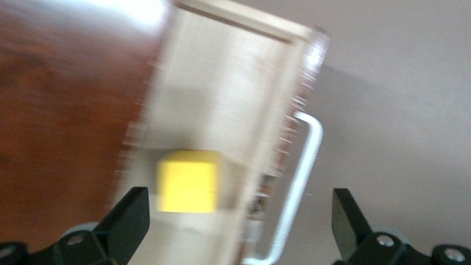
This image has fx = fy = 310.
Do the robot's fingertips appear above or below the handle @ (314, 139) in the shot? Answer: Below
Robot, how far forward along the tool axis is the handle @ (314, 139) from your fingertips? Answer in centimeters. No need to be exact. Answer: 30 centimeters
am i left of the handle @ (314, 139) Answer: Yes
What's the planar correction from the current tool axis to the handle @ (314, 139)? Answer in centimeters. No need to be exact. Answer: Right 9 centimeters, down 4 centimeters
